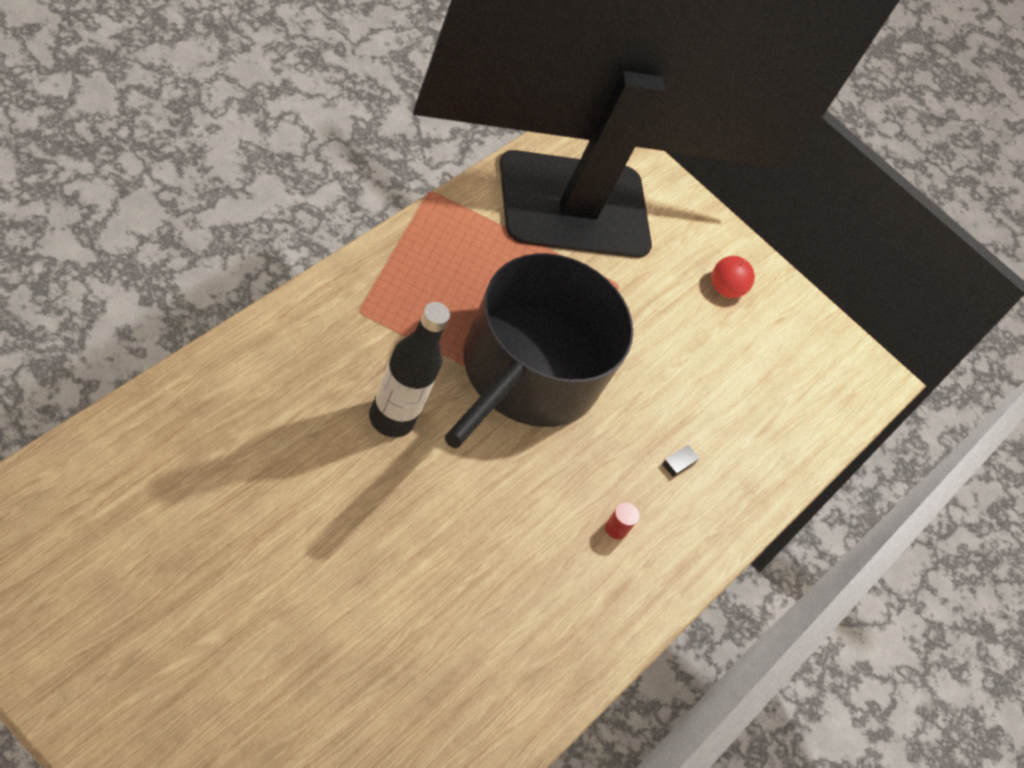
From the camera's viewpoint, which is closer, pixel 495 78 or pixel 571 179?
pixel 495 78

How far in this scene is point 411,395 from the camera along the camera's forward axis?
1.824 metres

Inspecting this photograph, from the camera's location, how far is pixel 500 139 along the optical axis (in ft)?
11.111

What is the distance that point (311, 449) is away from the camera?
186.0 centimetres

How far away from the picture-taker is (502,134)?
339.7 centimetres

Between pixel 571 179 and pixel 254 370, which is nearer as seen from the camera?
pixel 254 370

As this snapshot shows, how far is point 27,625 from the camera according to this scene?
5.378 ft

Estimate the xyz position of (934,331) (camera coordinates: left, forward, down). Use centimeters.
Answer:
(-65.7, 236.0, -8.2)

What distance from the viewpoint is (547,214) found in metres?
2.169

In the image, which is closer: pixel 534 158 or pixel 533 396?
pixel 533 396

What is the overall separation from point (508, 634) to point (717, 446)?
429 mm

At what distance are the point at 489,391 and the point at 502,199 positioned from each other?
1.457 ft

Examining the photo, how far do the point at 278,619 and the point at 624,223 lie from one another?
0.814m

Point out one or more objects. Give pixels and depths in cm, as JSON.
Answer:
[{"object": "bottle", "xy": [410, 375], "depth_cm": 179.1}, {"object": "cylinder", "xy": [622, 521], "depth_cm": 188.5}]

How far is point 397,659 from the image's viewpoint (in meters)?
1.742

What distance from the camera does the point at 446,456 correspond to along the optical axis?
1.911 m

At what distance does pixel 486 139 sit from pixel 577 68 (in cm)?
142.2

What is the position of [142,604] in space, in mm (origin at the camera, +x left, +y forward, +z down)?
(411, 1690, 245)
